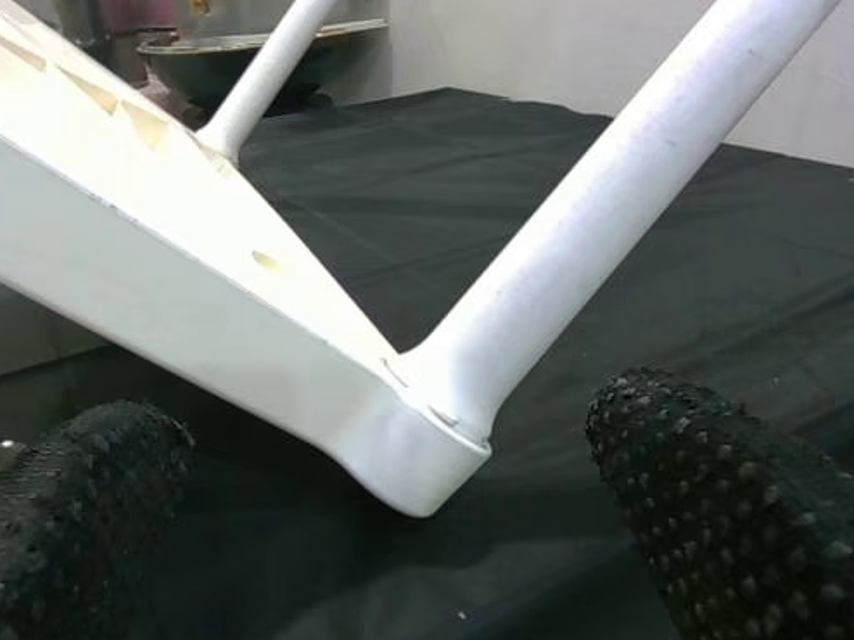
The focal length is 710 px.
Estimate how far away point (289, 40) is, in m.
0.640
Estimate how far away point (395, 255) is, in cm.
54.2
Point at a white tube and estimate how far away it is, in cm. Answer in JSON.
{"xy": [493, 338], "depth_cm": 23.1}
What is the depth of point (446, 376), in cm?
23.5
